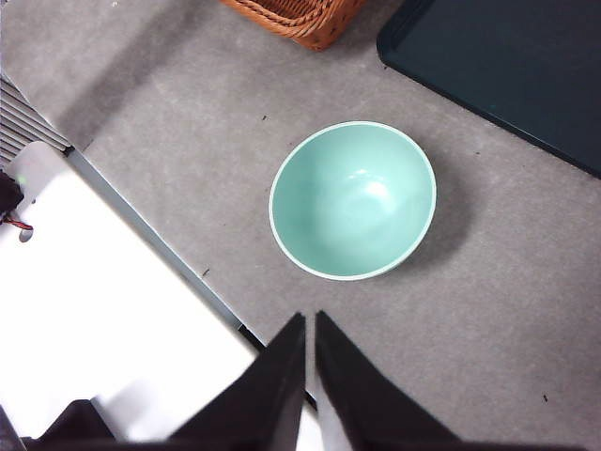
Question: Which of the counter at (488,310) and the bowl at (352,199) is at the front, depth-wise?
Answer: the counter

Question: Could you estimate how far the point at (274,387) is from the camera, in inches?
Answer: 3.2in

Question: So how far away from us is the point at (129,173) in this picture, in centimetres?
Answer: 44.3cm

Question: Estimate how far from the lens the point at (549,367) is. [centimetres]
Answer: 27.6cm

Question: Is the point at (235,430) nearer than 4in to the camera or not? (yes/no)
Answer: yes

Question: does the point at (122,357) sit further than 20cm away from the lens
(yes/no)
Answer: yes

